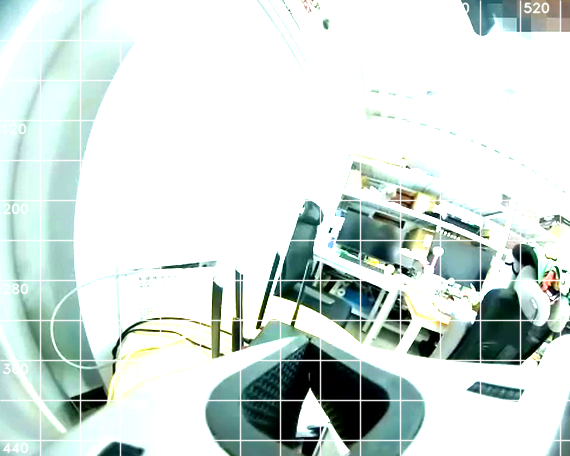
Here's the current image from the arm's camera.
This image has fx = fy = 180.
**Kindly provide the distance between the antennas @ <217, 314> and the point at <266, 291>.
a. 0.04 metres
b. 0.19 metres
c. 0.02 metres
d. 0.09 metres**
b.

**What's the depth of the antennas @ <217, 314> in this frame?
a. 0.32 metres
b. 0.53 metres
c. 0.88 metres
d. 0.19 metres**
d.

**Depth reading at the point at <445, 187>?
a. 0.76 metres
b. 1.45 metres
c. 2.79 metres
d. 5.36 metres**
b.

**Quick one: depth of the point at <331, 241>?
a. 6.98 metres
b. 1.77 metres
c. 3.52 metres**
b.

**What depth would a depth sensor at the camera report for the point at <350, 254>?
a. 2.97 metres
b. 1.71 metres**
b.

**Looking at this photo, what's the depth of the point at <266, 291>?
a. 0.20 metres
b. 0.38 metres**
b.

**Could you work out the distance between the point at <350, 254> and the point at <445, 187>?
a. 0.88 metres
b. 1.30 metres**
b.

